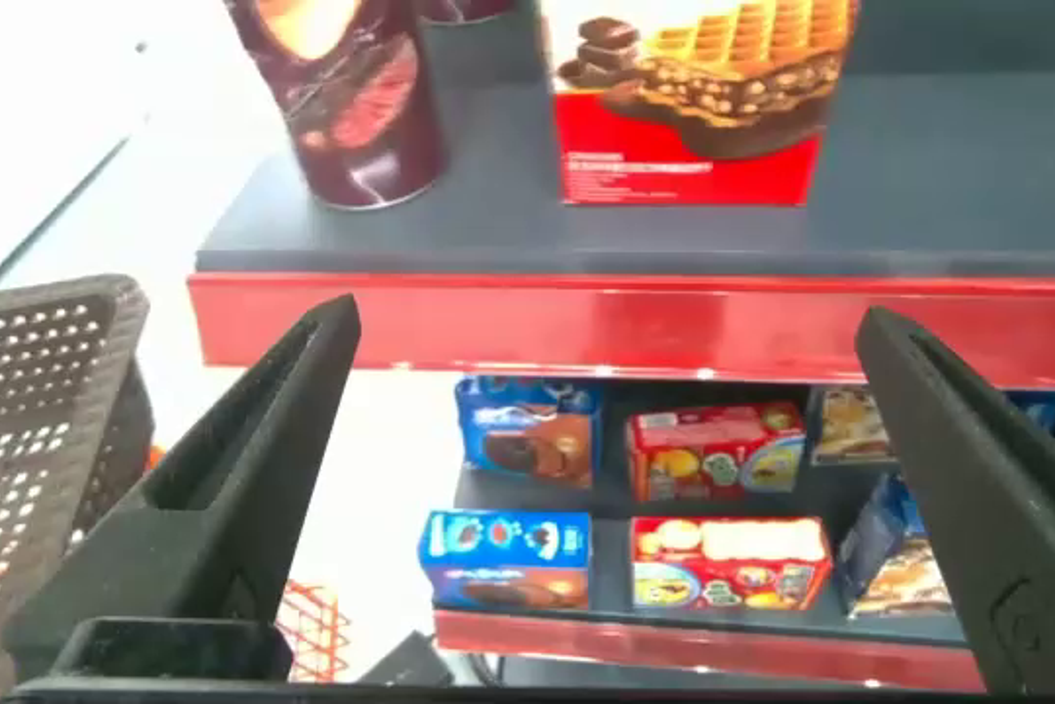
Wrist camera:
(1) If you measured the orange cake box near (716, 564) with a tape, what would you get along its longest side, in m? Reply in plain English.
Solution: A ruler laid along the orange cake box near (716, 564) would read about 0.150 m.
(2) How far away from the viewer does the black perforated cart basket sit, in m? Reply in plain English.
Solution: By my estimate, the black perforated cart basket is 0.364 m from the camera.
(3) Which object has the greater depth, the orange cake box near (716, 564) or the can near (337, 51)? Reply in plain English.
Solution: Seen from the camera, of the orange cake box near (716, 564) and the can near (337, 51) the further one is the orange cake box.
